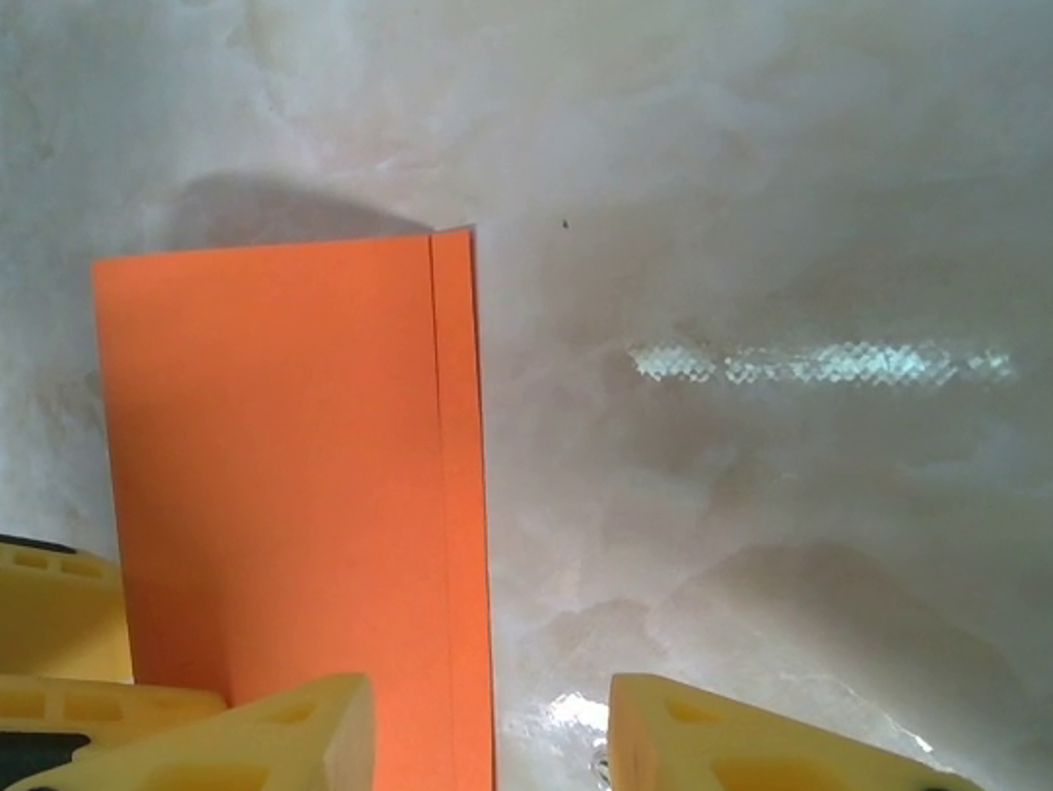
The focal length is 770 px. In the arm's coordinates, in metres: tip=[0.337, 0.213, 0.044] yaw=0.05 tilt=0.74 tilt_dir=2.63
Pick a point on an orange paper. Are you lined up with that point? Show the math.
Orange paper: pixel (290, 387)
Where the gripper would land if lowered vertically: (625, 628)
Error right in the image ≈ -0.061 m
Error up in the image ≈ 0.037 m
Image right, in the arm's axes = (cos(yaw), sin(yaw)) = (cos(0.05), sin(0.05)) = (0.999, 0.050)
Image up, in the arm's axes = (-sin(yaw), cos(yaw)) = (-0.050, 0.999)
Move = error right × image right + error up × image up = -0.061 × (0.999, 0.050) + 0.037 × (-0.050, 0.999) = (-0.063, 0.034) m
New position = tip + move = (0.337, 0.213) + (-0.063, 0.034) = (0.274, 0.247) m
Distance to move = √((-0.063)² + 0.034²) = 0.072 m
Lined up (within 0.02 m)? 0.072 ≥ 0.02, so no
